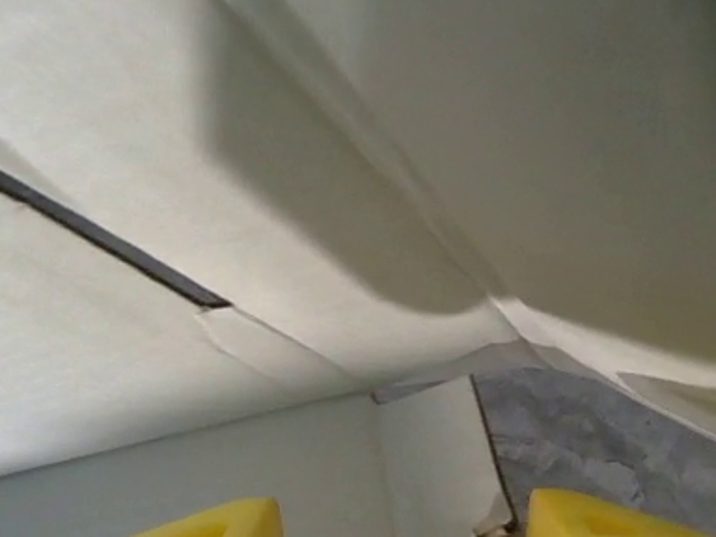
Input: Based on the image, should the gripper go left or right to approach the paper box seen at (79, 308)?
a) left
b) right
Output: a) left
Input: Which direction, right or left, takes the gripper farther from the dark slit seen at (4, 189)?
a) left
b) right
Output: b) right
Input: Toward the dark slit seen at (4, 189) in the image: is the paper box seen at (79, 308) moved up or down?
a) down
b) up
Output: b) up
